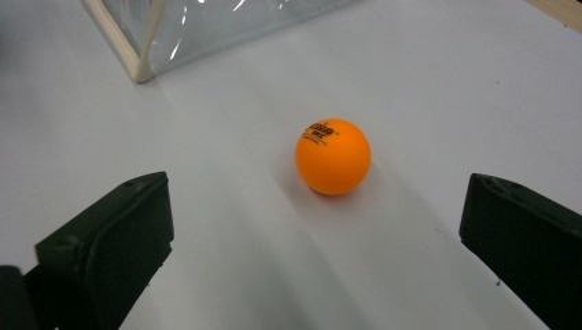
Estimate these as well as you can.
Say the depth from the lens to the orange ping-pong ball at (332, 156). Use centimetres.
14.0 centimetres
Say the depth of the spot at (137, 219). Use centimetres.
6.9 centimetres
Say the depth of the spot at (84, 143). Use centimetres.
17.8 centimetres
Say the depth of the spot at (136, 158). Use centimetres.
17.4 centimetres
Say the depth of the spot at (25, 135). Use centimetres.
17.9 centimetres
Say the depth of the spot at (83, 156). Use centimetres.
17.4 centimetres
